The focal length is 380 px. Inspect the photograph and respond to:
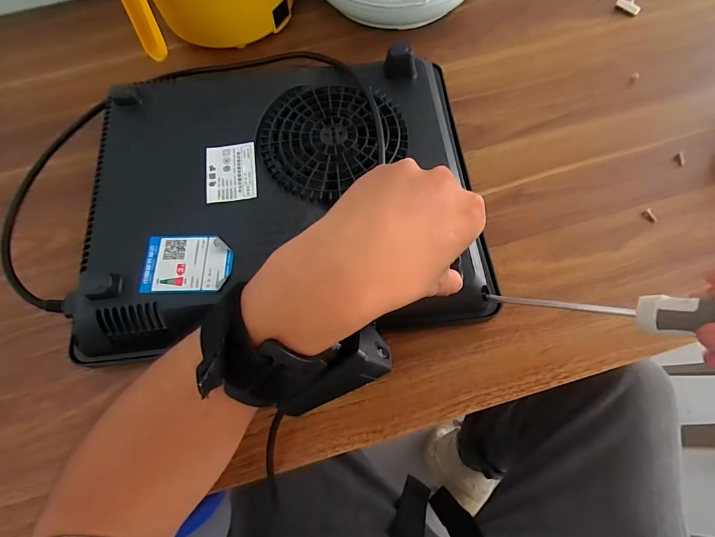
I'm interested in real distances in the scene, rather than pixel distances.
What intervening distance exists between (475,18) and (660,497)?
0.557 meters

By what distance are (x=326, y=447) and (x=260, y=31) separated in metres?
0.450

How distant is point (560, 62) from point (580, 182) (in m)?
0.152

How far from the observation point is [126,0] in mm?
371

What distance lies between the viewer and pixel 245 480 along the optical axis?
0.274 m

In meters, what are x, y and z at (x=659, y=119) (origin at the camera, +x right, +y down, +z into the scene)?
(0.304, -0.150, 0.386)

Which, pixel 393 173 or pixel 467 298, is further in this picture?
pixel 467 298

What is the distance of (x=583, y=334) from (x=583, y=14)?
38.9 centimetres

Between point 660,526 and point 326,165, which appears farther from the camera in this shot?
point 660,526

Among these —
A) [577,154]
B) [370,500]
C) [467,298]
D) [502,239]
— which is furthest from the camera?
[370,500]

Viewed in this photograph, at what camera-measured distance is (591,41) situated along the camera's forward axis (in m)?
0.427

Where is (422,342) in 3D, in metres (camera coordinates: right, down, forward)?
(0.053, 0.060, 0.309)

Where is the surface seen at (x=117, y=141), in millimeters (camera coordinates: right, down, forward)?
(-211, -112, 337)

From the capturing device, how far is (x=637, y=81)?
406mm

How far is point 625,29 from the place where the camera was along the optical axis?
43.4cm

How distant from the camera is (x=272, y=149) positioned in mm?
325

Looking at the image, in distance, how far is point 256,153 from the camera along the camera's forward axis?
323 mm

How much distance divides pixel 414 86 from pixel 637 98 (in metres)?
0.242

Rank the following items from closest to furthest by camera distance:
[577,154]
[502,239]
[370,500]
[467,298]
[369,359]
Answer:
[369,359], [467,298], [502,239], [577,154], [370,500]

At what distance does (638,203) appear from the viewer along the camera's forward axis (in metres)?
0.351

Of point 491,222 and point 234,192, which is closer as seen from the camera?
point 234,192

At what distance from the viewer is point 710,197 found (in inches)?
13.81

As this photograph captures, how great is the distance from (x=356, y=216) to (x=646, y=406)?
439 millimetres
